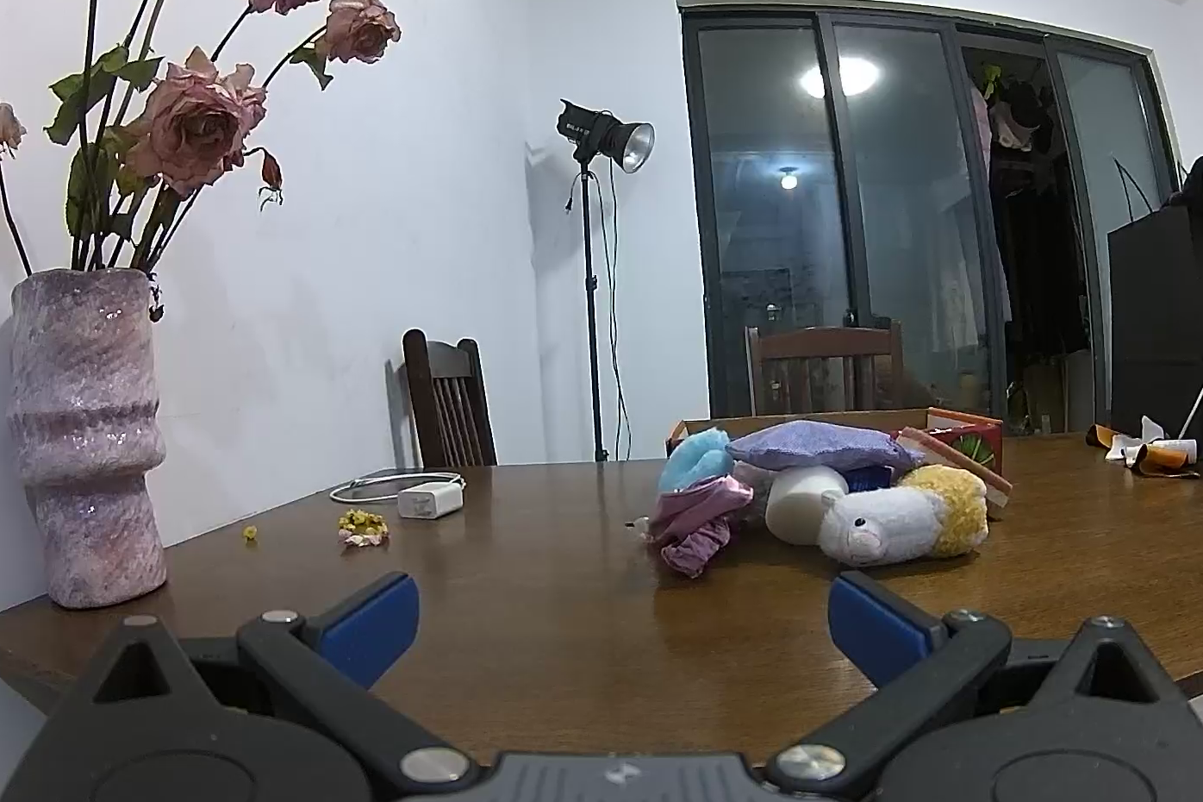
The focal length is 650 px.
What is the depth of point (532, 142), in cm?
221.0
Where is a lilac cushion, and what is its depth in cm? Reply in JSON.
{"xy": [819, 446], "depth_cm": 44.7}
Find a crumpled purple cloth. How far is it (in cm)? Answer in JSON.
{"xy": [698, 526], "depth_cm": 40.4}
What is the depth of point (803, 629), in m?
0.311
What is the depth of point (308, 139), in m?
0.791
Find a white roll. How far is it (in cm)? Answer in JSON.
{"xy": [801, 504], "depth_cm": 42.8}
